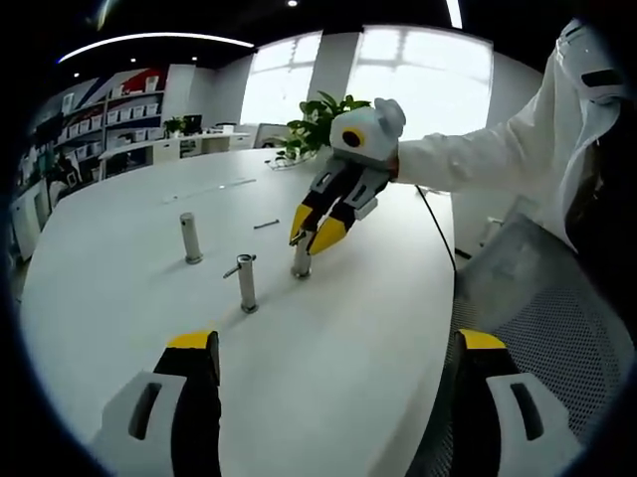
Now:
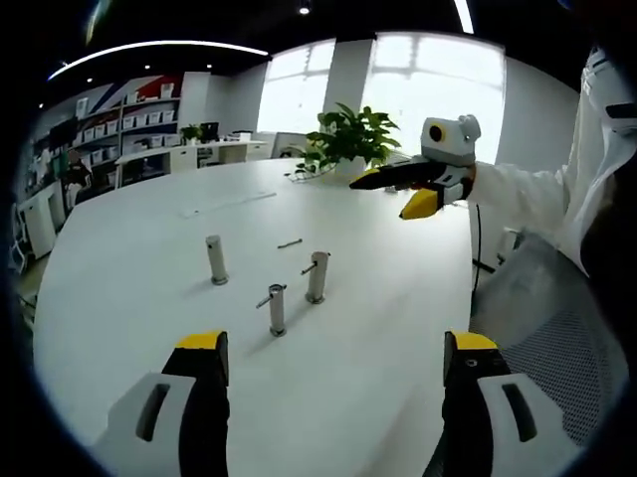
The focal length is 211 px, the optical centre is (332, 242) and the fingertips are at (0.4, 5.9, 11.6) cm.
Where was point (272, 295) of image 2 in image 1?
[240, 265]
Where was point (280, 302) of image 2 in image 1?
[249, 274]
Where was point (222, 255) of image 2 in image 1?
[196, 234]
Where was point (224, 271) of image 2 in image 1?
[198, 250]
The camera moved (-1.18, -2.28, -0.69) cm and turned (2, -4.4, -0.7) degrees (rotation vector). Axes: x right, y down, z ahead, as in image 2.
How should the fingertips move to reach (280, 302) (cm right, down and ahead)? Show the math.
In image 1: (249, 274)
Lens distortion: too large to triangulate
Depth ≈ 19.0 cm
Right of the camera ≈ -5.0 cm
Down from the camera ≈ 5.7 cm
From the fingertips = (right, down, depth) − fingertips = (-5.0, 5.7, 19.0) − (0.4, 5.9, 11.6) = (-5.4, -0.2, 7.4) cm
If I closed now, would that point be between the fingertips? no
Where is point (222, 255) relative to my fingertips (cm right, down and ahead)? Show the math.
In image 1: (196, 234)
Lens distortion: too large to triangulate
Depth ≈ 25.1 cm
Right of the camera ≈ -14.4 cm
Down from the camera ≈ 1.8 cm
From the fingertips = (right, down, depth) − fingertips = (-14.4, 1.8, 25.1) − (0.4, 5.9, 11.6) = (-14.8, -4.1, 13.5) cm
If I closed now, would that point be between the fingertips? no
